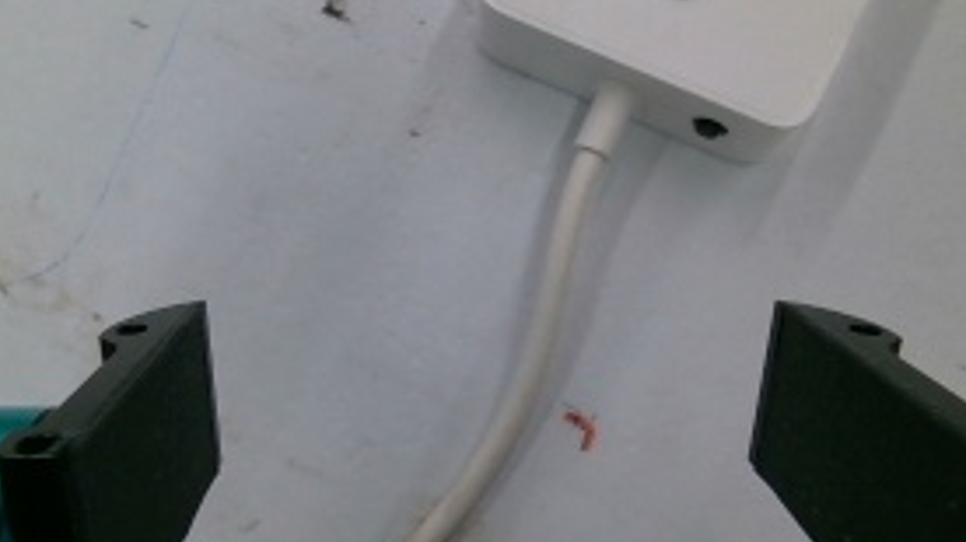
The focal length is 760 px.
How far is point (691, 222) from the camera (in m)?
0.20
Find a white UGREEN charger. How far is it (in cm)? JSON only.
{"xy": [701, 12], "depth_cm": 17.8}
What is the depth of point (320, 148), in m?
0.21
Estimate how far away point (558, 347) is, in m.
0.21
